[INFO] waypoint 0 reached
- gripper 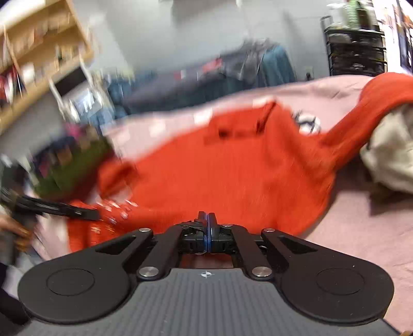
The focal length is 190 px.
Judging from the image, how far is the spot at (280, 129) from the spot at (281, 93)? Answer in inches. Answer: 9.0 in
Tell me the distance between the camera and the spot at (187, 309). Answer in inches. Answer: 1.6 in
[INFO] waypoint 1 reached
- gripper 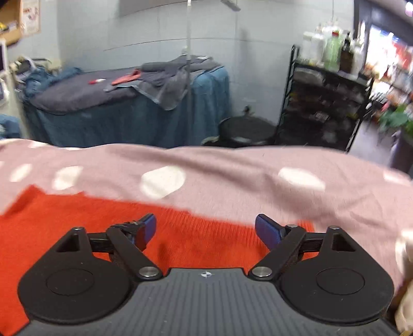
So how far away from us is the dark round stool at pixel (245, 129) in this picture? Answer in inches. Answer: 36.8 in
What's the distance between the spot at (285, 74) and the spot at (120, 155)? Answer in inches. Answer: 42.2 in
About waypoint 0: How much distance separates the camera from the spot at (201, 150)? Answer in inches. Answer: 16.6 in
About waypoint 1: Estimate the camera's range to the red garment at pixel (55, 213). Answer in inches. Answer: 7.9 in
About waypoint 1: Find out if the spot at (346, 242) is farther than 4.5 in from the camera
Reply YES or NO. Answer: NO
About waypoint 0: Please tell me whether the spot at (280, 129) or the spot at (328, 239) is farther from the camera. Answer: The spot at (280, 129)
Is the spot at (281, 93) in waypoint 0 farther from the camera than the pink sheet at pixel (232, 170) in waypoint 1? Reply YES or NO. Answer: YES
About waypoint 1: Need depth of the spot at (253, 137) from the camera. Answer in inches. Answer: 34.4 in
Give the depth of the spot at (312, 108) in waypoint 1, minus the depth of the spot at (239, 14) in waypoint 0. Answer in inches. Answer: -19.1 in
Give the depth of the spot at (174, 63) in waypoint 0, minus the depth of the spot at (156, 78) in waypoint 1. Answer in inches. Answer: 47.5 in
